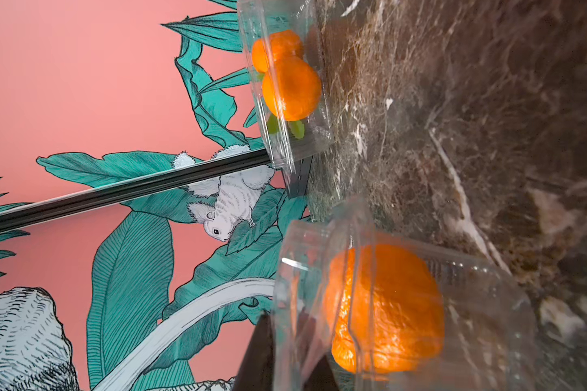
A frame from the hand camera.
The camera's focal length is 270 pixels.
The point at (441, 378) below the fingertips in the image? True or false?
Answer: True
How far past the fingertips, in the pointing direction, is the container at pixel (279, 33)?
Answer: 25.1 cm
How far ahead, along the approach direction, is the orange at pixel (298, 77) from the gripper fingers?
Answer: 22.5 cm
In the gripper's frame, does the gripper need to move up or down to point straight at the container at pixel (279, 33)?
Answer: Up
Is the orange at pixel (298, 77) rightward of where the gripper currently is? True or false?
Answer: True
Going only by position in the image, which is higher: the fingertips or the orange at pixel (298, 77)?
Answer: The orange at pixel (298, 77)
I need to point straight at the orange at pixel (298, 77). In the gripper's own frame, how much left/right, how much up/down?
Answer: Right by 1.4 cm / up by 4.2 cm
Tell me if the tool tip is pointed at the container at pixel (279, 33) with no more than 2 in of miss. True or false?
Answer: False
